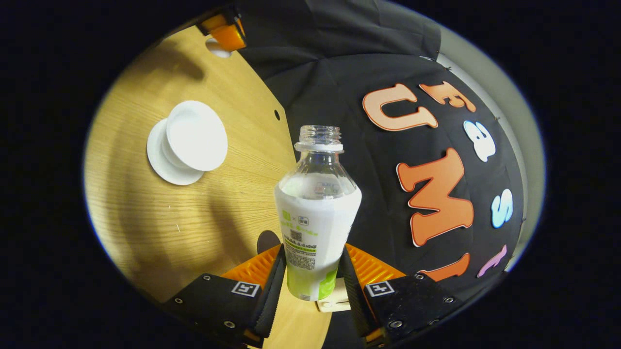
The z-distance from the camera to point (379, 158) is 517 mm.
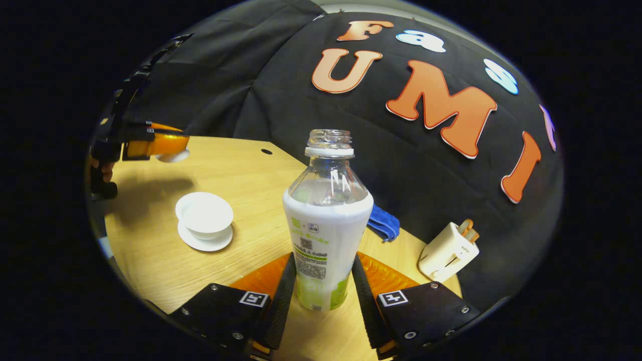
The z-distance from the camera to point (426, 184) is 447 mm.
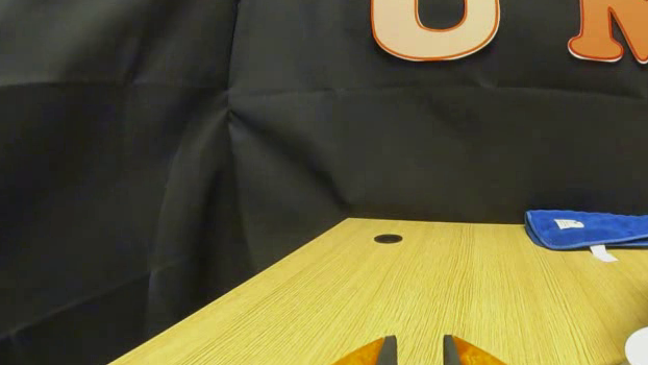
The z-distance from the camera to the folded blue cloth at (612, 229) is 441 mm.
